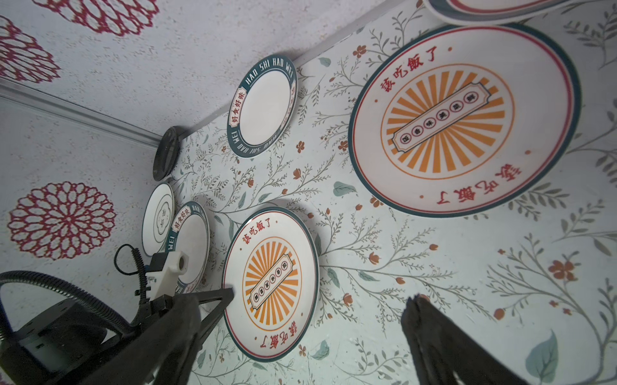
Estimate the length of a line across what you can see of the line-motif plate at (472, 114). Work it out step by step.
Real size ≈ 17.3 cm
Opposite edges: (462, 27), (467, 214)
Size in pixels = √((467 - 462)² + (214 - 27)²) = 187 px
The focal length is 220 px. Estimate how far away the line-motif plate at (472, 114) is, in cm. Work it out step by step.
Depth = focal length × real size / size in pixels = 220 × 17.3 / 187 = 20.4 cm
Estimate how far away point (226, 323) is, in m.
0.323
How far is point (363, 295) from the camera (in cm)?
23.2
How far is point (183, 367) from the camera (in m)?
0.084
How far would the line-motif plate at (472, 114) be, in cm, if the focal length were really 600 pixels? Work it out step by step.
Depth = focal length × real size / size in pixels = 600 × 17.3 / 187 = 55.5 cm
